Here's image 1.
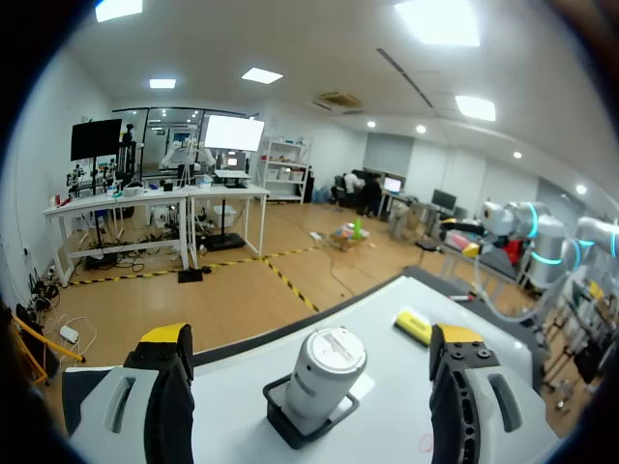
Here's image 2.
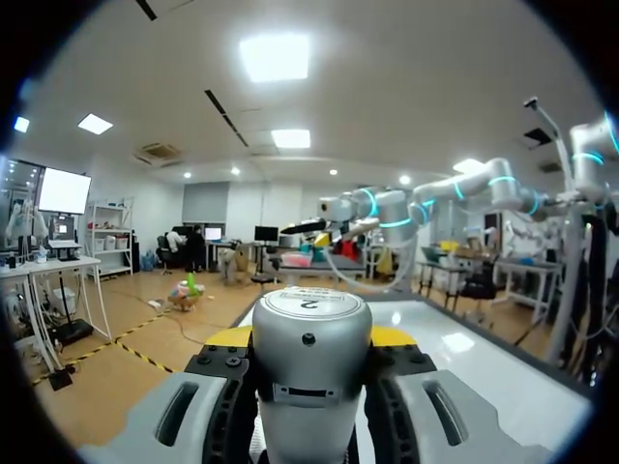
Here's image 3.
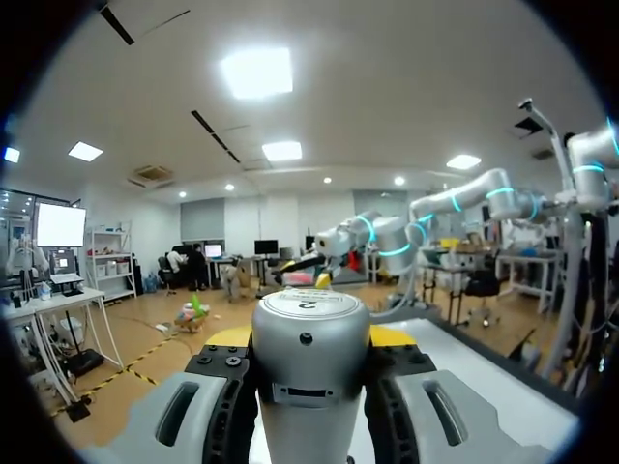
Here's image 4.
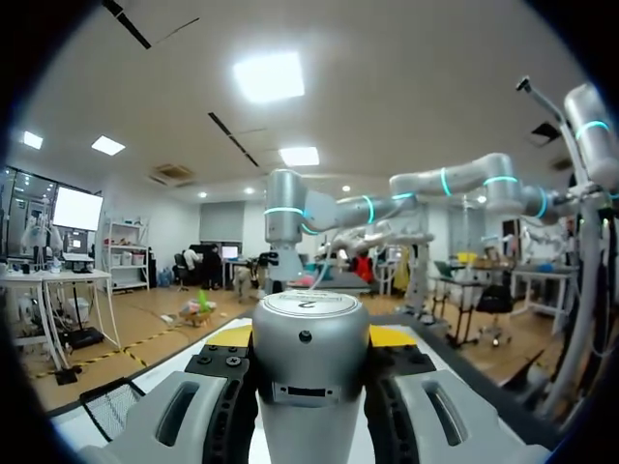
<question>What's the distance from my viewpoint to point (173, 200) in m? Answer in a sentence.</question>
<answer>Its depth is about 4.46 m.</answer>
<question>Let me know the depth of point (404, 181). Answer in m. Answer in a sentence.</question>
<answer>It's roughly 0.69 m from the lens.</answer>
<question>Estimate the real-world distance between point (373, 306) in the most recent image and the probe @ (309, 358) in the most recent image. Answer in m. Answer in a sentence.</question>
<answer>It's about 3.82 m.</answer>
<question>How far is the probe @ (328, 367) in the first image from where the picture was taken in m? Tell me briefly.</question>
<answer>0.11 m or so.</answer>
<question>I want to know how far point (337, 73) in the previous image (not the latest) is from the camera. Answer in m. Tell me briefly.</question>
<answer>Maybe 1.50 m.</answer>
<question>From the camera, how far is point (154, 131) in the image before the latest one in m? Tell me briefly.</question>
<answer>About 1.80 m from the camera.</answer>
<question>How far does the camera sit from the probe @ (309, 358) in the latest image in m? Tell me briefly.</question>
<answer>0.07 m or so.</answer>
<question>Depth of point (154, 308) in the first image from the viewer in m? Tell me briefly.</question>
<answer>Around 1.12 m.</answer>
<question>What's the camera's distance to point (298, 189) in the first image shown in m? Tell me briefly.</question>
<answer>Roughly 5.17 m.</answer>
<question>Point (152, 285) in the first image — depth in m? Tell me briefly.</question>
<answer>Roughly 1.33 m from the viewpoint.</answer>
